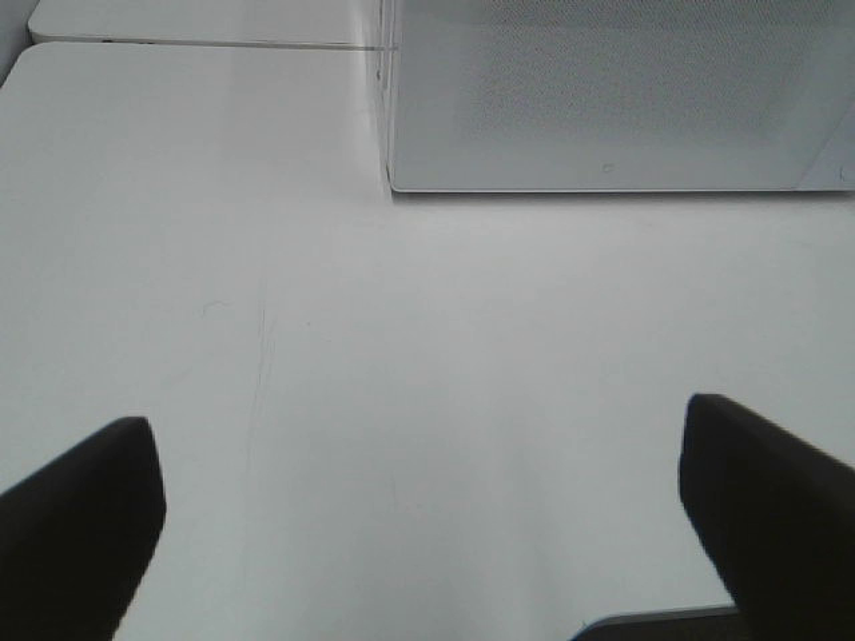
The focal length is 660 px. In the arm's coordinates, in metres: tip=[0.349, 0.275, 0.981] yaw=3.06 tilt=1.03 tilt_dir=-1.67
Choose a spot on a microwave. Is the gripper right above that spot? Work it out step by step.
Microwave: pixel (509, 94)
Spot straight below the gripper: below the picture
Gap right in the picture ≈ 0.070 m
Gap up in the picture ≈ 0.366 m
Picture right, in the arm's axes = (cos(yaw), sin(yaw)) = (cos(3.06), sin(3.06)) = (-0.997, 0.082)
Picture up, in the arm's axes = (-sin(yaw), cos(yaw)) = (-0.082, -0.997)
Move = gap right × picture right + gap up × picture up = 0.070 × (-0.997, 0.082) + 0.366 × (-0.082, -0.997) = (-0.100, -0.359) m
New position = tip + move = (0.349, 0.275) + (-0.100, -0.359) = (0.249, -0.084) m
Distance to move = √((-0.100)² + (-0.359)²) = 0.373 m
Lined up (within 0.02 m)? 0.373 ≥ 0.02, so no
